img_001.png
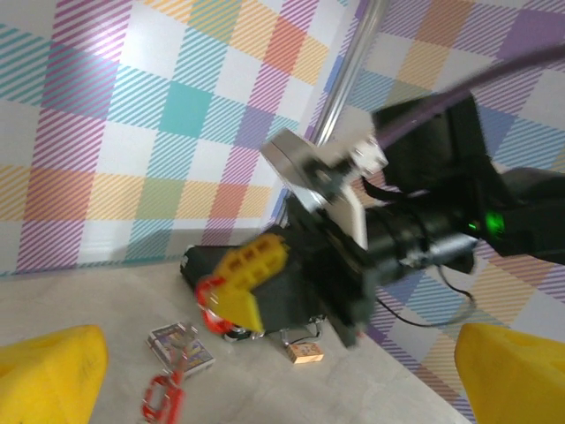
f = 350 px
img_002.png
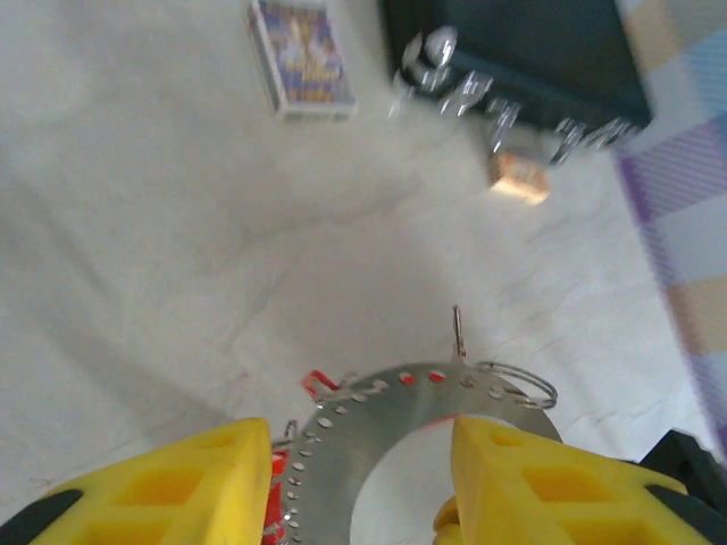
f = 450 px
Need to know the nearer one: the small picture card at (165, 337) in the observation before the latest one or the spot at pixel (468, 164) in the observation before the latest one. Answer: I'd say the spot at pixel (468, 164) in the observation before the latest one.
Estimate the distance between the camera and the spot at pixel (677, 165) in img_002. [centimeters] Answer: 54.0 centimeters or so.
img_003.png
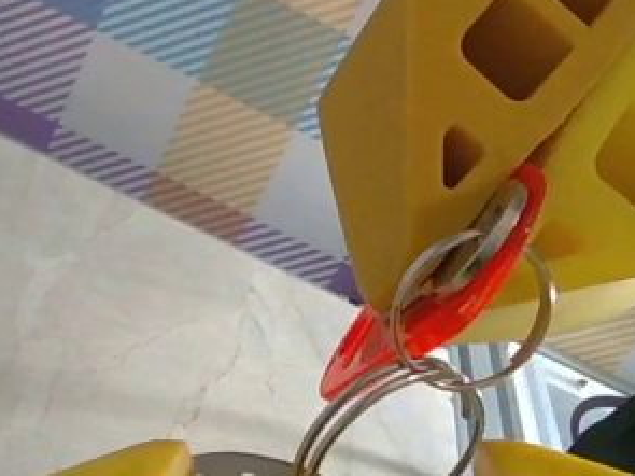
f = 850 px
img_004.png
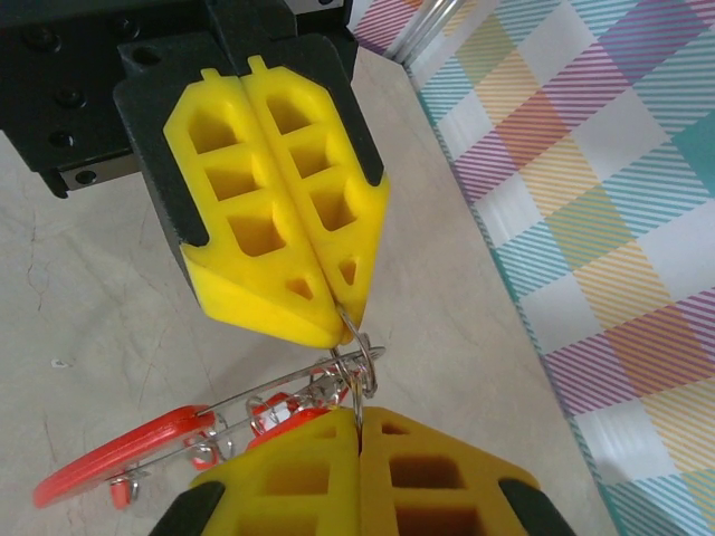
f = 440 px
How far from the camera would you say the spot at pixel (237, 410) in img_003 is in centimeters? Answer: The spot at pixel (237, 410) in img_003 sits about 49.7 centimeters away.
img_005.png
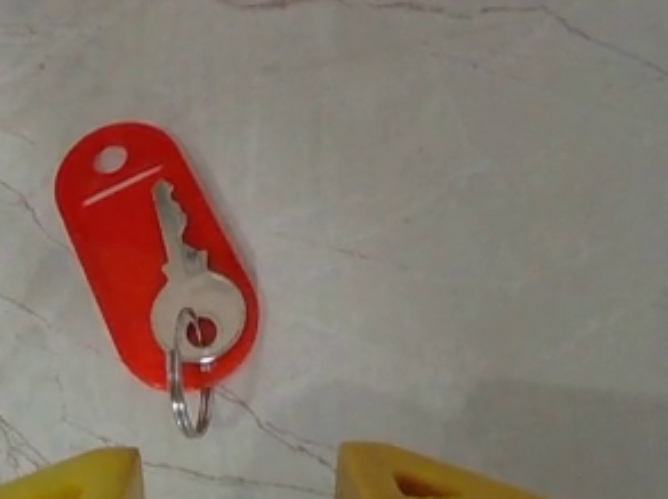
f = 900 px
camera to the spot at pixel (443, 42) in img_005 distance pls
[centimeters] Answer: It's roughly 15.3 centimeters from the lens.
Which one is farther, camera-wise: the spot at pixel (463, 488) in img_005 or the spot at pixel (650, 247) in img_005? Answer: The spot at pixel (650, 247) in img_005 is further.
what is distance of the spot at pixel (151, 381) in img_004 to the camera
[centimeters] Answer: The camera is 29.4 centimeters from the spot at pixel (151, 381) in img_004.
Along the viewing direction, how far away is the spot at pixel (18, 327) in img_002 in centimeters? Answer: It's 20.0 centimeters away.
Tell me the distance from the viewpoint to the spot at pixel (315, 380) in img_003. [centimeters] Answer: The depth is 55.2 centimeters.
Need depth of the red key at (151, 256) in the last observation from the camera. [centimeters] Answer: Looks like 13.8 centimeters.
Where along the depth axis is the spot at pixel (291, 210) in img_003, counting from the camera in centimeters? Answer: I'd say 71.0 centimeters.
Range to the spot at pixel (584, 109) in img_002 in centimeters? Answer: The spot at pixel (584, 109) in img_002 sits about 40.6 centimeters away.
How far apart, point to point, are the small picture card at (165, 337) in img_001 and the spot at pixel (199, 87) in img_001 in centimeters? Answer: I get 42.1 centimeters.
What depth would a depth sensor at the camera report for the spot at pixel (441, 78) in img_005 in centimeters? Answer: Close to 15.0 centimeters.
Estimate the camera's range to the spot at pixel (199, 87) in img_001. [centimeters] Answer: It's about 61.5 centimeters away.
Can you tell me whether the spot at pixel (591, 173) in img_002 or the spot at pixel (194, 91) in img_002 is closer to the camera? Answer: The spot at pixel (194, 91) in img_002 sits closer.
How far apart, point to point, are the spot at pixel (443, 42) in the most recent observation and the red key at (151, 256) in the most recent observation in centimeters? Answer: Just about 6.1 centimeters.
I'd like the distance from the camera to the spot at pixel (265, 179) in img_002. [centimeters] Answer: About 28.4 centimeters from the camera.
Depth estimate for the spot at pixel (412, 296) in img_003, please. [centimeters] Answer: It's about 9.0 centimeters away.
